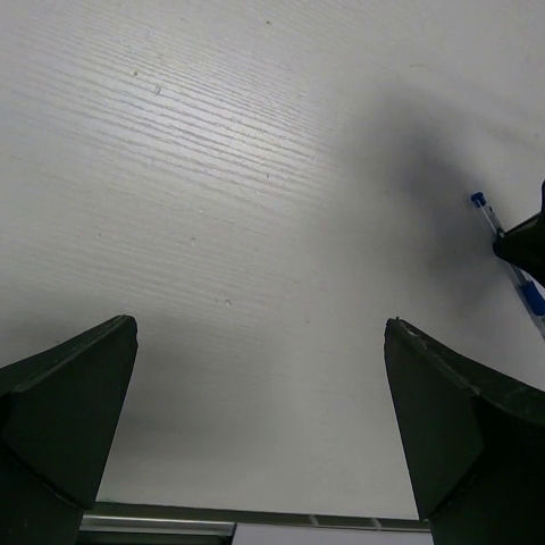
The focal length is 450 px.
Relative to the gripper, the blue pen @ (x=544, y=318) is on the right.
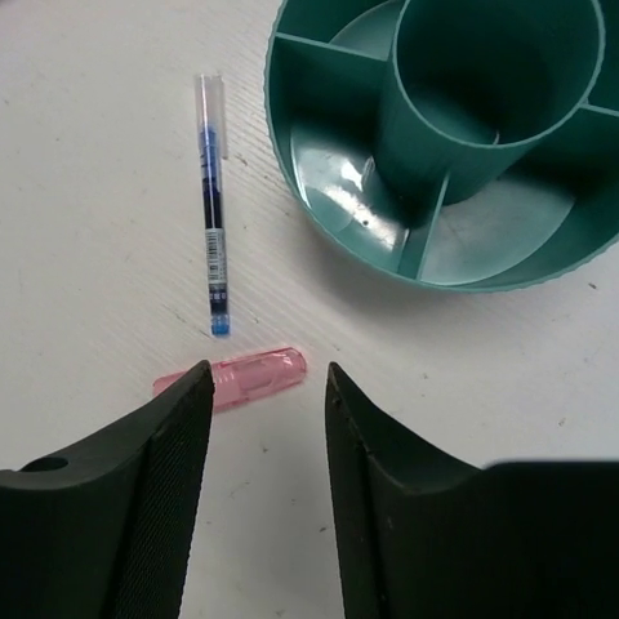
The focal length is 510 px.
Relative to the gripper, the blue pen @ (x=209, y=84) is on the left.
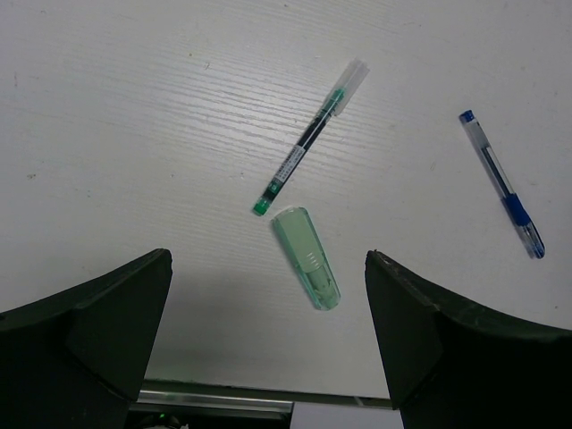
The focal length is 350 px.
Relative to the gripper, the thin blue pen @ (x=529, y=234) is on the right.
